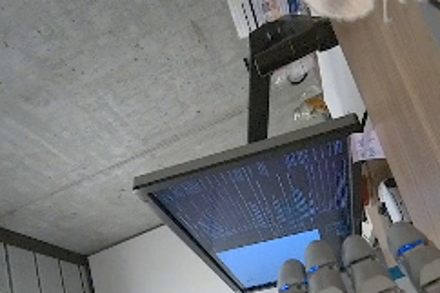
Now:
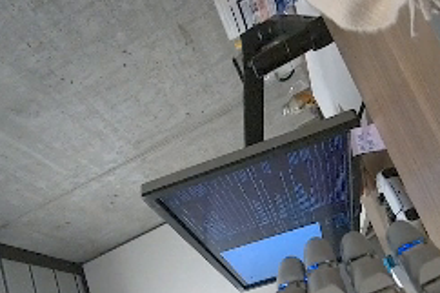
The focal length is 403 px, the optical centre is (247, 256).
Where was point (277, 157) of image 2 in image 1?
[275, 158]
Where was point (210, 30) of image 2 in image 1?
[223, 28]
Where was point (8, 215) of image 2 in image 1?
[15, 202]
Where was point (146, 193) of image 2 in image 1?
[139, 186]
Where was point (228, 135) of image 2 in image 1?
[237, 137]
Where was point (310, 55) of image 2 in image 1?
[320, 59]
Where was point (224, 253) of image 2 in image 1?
[221, 254]
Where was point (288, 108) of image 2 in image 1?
[299, 112]
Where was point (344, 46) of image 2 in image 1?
[346, 45]
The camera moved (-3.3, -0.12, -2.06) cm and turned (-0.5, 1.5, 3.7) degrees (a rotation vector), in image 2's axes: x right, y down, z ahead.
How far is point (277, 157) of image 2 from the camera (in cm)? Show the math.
In image 1: (275, 158)
Lens distortion: small, but non-square pixels can throw off triangulation
Estimated depth: about 65.9 cm
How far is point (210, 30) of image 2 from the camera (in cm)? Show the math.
In image 1: (223, 28)
Lens distortion: small, but non-square pixels can throw off triangulation
Estimated depth: about 133.1 cm
